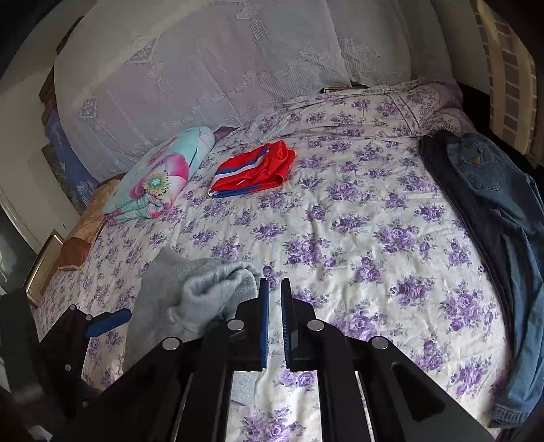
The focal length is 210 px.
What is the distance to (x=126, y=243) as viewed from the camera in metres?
0.55

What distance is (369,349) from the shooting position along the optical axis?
0.204 ft

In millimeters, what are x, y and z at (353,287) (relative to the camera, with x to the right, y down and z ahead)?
(114, 79, 274)

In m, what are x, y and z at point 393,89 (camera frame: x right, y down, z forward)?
(0.399, -0.473, 0.490)

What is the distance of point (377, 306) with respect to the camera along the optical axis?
0.24 meters

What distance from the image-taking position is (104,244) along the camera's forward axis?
1.989 feet

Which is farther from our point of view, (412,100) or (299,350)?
(412,100)

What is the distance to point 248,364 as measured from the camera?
0.209 ft

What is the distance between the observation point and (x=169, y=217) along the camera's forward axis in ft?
1.83

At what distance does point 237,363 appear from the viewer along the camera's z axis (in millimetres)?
64

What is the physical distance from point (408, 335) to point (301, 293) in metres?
0.17

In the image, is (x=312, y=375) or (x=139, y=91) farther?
(x=139, y=91)

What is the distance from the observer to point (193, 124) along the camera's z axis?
0.78m

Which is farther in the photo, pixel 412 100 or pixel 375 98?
pixel 375 98

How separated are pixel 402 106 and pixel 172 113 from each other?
88.6 centimetres

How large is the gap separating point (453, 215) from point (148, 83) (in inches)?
43.35

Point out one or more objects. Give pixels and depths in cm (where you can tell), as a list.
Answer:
- grey pants [204,292]
- rolled floral blanket [160,177]: 56.9 cm

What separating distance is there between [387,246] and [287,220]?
7.58 inches
